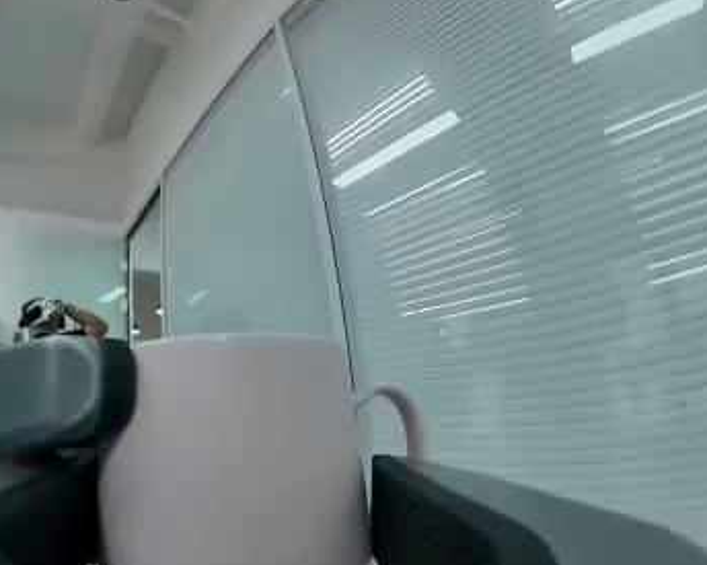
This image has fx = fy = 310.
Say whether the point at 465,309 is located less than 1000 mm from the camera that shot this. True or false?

true

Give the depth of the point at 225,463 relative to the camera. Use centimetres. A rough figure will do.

The camera is 5 cm from the point at 225,463.

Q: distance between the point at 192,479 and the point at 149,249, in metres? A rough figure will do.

Roughly 2.21 m.

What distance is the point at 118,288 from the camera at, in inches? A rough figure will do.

Somewhere near 75 in.

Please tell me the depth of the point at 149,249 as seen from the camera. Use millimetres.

Close to 1794 mm.

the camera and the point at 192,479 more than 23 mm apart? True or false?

true

